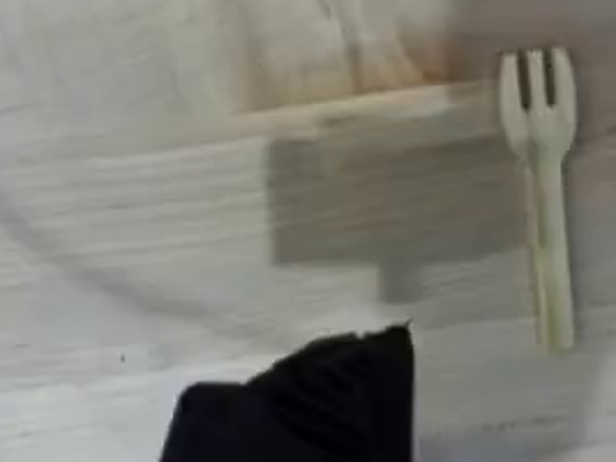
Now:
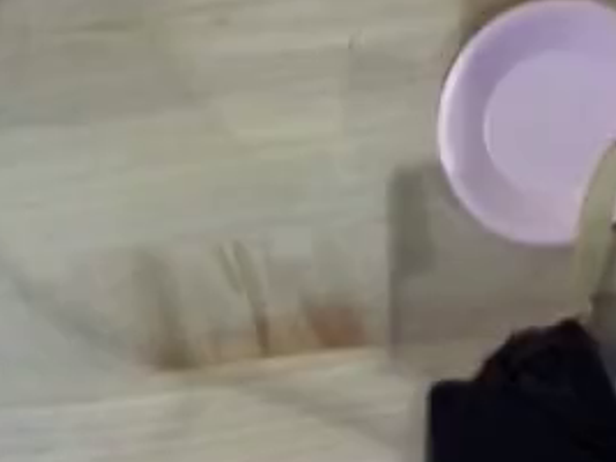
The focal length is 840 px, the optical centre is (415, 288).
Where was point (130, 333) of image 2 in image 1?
[211, 69]
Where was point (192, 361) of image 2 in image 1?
[279, 100]
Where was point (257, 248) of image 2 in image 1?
out of view
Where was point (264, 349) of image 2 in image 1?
[357, 86]
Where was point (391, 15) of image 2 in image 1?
out of view
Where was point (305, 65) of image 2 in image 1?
out of view
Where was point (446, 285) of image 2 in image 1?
[556, 4]
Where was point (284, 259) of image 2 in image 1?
out of view
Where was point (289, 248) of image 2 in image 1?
out of view
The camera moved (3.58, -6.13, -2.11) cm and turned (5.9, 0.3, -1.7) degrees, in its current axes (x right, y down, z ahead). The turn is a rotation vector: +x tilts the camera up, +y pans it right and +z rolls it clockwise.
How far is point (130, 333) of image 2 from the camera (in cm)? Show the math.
Match in image 1: (211, 69)
Lens distortion: small
Without the rotation = (211, 69) rotated by (-5.9, -0.3, 1.7) degrees = (216, 153)
Shift in y = 153 - 333 = -180 px
Pixels from centre = 153 - 288 = -135 px
Depth = (focal length · move down - pixels from centre · move ahead) / shift = (840 · (-6.13) - (-135) · (-2.11)) / (-180) = (-5149.2 - 284.85) / (-180) = -5434.05 / (-180) = 30.2 cm
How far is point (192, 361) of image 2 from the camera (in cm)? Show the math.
Match in image 1: (279, 100)
Lens distortion: small
Without the rotation = (279, 100) rotated by (-5.9, -0.3, 1.7) degrees = (281, 185)
Shift in y = 185 - 361 = -176 px
Pixels from centre = 185 - 288 = -103 px
Depth = (focal length · move down - pixels from centre · move ahead) / shift = (840 · (-6.13) - (-103) · (-2.11)) / (-176) = (-5149.2 - 217.33) / (-176) = -5366.53 / (-176) = 30.5 cm
